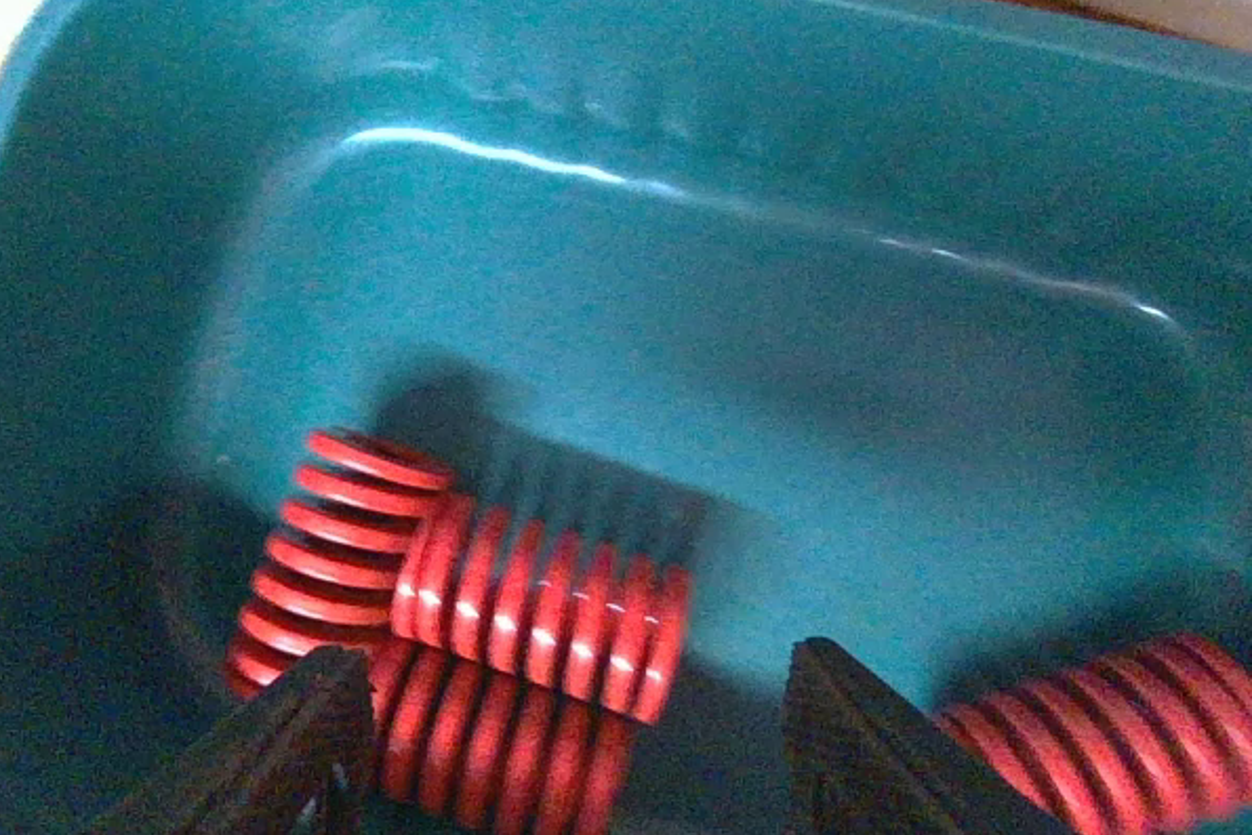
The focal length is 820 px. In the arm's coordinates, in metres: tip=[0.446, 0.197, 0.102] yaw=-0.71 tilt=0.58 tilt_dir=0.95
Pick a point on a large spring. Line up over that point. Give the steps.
Large spring: pixel (594, 632)
Going straight down, the gripper lands at: (599, 612)
Error right in the picture ~ -0.001 m
Error up in the picture ~ -0.003 m
Picture right, in the arm's axes = (cos(yaw), sin(yaw)) = (cos(-0.71), sin(-0.71)) = (0.758, -0.652)
Picture up, in the arm's axes = (-sin(yaw), cos(yaw)) = (0.652, 0.758)
Move = error right * picture right + error up * picture up = -0.001 * (0.758, -0.652) + (-0.003) * (0.652, 0.758) = (-0.003, -0.002) m
Target = tip + move = (0.446, 0.197) + (-0.003, -0.002) = (0.443, 0.195) m
Distance to move = sqrt((-0.003)**2 + (-0.002)**2) = 0.004 m
Lined up to begin with (within 0.02 m)? 0.004 < 0.02, so yes
